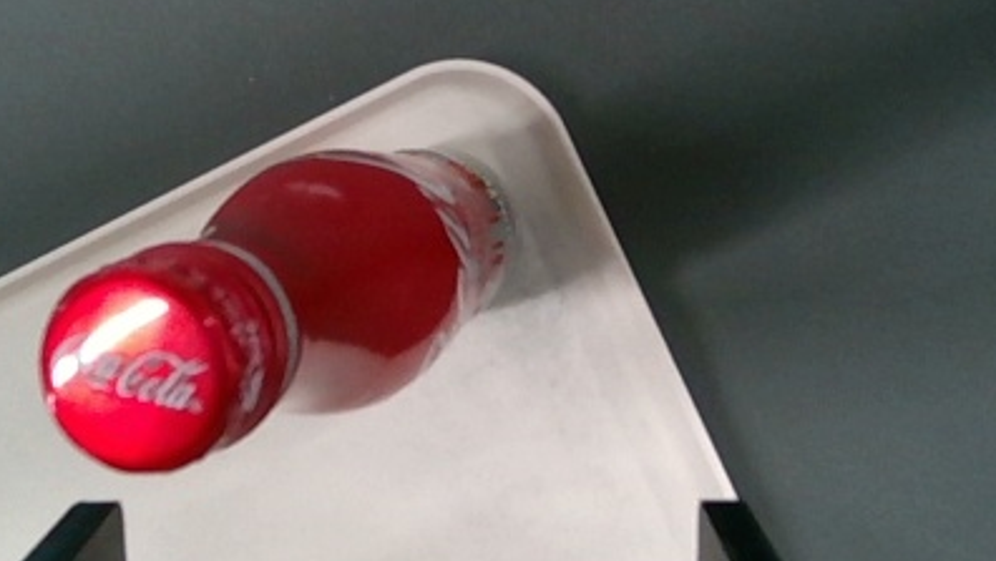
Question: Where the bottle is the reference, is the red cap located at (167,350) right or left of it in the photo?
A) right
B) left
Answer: B) left

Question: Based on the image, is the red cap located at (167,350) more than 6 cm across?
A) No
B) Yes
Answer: A) No

